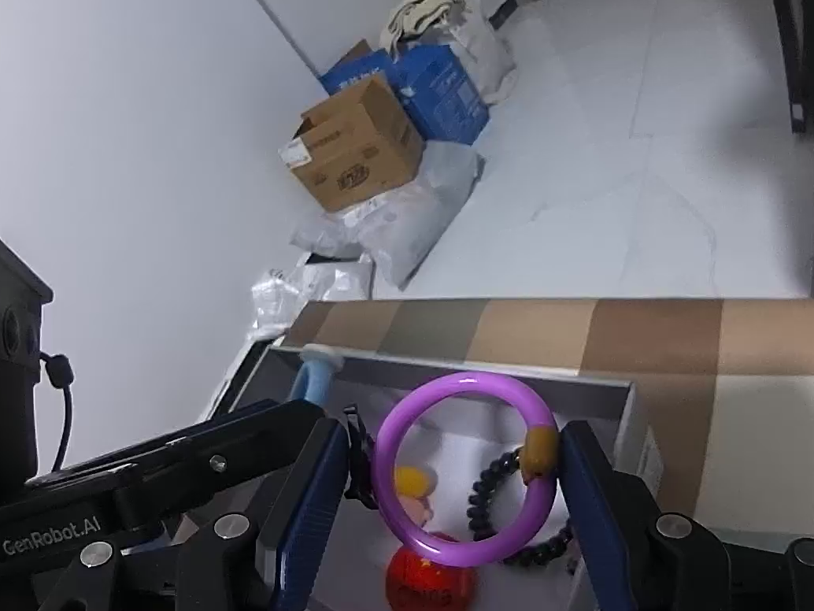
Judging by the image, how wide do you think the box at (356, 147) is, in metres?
Looks like 0.294m.

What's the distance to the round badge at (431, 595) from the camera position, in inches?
I'd say 6.5in.

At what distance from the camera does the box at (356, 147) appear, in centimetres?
102.1cm.

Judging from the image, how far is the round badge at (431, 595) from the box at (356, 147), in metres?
Looks like 0.994m.

